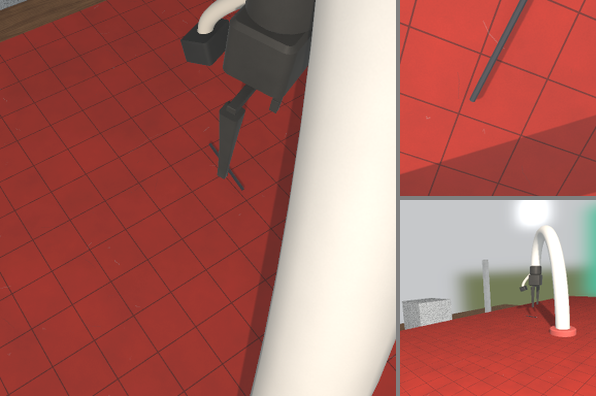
**Question:** Is the surface at <518, 189> further back in the scene than the surface at <594, 79>? Reply YES or NO.
**Answer:** YES

**Question:** Compare the depth of the surface at <524, 186> and the surface at <537, 35>. Which is farther?
**Answer:** The surface at <524, 186>

**Question:** From this vantage point, how far off is the surface at <401, 19> in cm?
**Answer:** ~13 centimeters

**Question:** Looking at this photo, what's the depth of the surface at <434, 194> in cm?
**Answer:** ~19 centimeters

**Question:** Estimate how far from the lens the surface at <531, 72> is. Use cm.
**Answer:** ~14 centimeters

**Question:** Straight-line distance, the surface at <594, 79> to the surface at <524, 186> in cm?
**Answer:** ~9 centimeters

